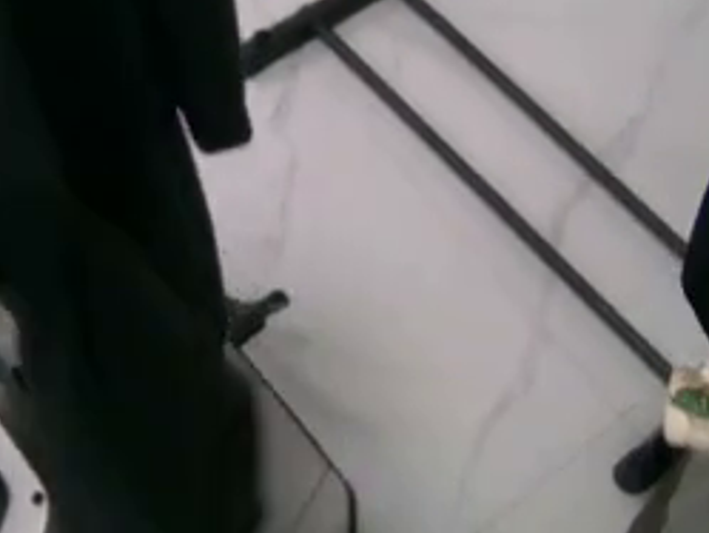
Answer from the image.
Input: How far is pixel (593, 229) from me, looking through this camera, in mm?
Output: 1217 millimeters
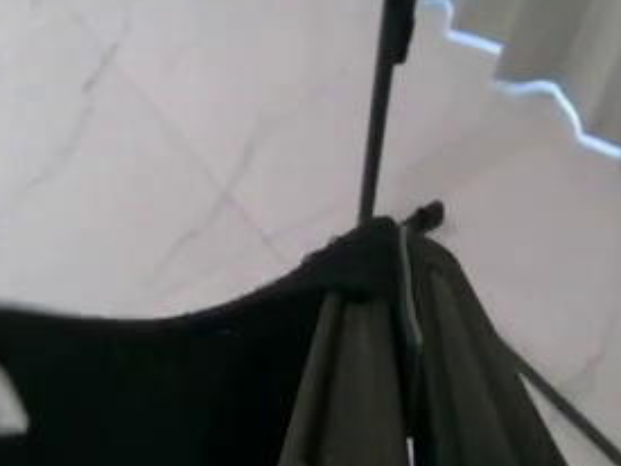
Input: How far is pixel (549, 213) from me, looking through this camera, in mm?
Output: 1400 millimeters
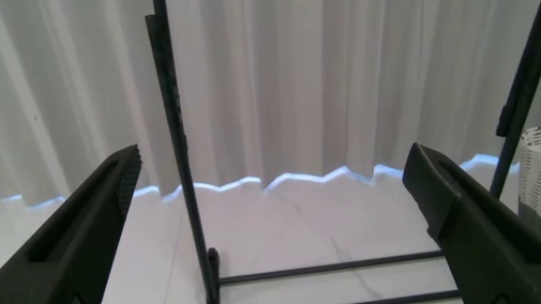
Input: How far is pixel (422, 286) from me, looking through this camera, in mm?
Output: 968 millimeters
